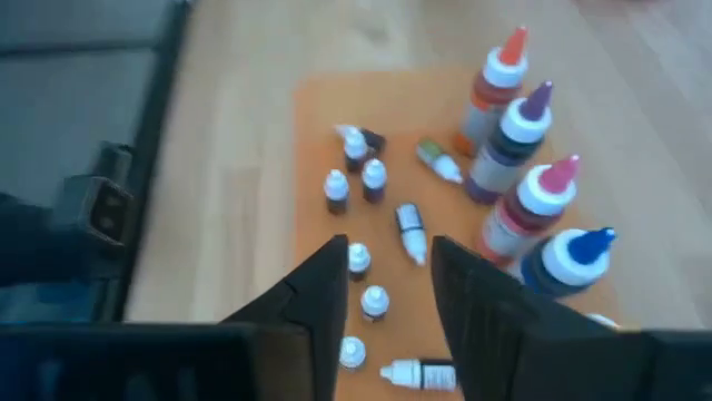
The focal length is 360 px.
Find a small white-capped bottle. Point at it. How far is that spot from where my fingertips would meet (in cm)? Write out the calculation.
Where the fingertips would meet: at (391, 262), depth ≈ 10.9 cm
Small white-capped bottle: at (374, 299), depth ≈ 24.1 cm
Forward = object depth − fingertip depth = 24.1 − 10.9 = 13.2 cm
Right of the fingertips ≈ 0.1 cm
Down from the fingertips ≈ 4.7 cm
Distance = √(forward² + right² + down²) = √(13.2² + 0.1² + 4.7²) = 14.0 cm
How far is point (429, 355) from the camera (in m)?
0.251
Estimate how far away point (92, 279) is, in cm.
27.1
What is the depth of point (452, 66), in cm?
39.2
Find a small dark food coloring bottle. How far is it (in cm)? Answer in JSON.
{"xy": [335, 184], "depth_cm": 28.0}
